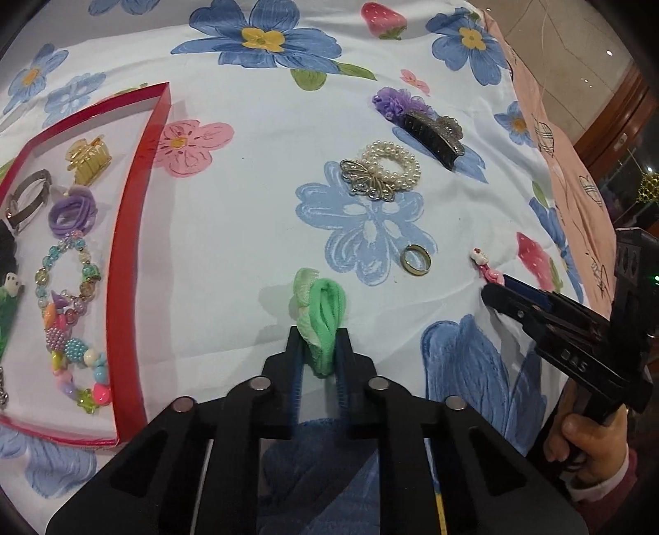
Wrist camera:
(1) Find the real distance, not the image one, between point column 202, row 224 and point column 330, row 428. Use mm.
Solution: Roughly 129 mm.
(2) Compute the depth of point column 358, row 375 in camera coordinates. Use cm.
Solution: Roughly 8.4 cm.
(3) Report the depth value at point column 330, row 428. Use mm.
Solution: Roughly 86 mm.
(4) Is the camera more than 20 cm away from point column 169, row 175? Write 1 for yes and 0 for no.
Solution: 0
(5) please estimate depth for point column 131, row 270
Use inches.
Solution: Roughly 4.2 in.
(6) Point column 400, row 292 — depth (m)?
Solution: Roughly 0.155 m.
